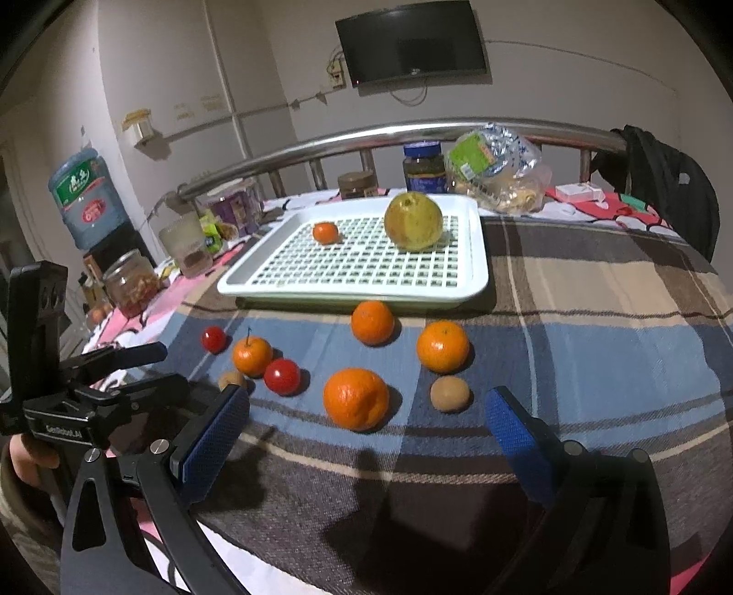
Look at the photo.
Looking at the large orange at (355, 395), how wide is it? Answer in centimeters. That'd be about 4.3 centimeters.
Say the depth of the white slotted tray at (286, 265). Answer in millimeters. Approximately 378 millimeters.
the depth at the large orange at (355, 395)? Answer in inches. Roughly 6.7 inches from the viewpoint.
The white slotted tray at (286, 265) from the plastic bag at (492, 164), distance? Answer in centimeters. I get 35.8 centimeters.
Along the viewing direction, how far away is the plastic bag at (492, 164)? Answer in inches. Maybe 14.9 inches.
